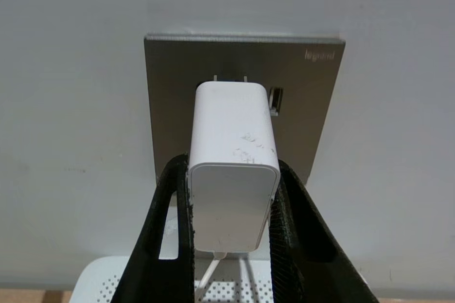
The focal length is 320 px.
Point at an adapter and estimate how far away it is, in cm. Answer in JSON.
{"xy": [234, 175], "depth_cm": 10.4}
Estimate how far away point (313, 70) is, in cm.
13.8
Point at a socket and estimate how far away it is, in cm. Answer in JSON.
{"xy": [180, 97], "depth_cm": 14.6}
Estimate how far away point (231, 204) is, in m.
0.113
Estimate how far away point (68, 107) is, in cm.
16.1
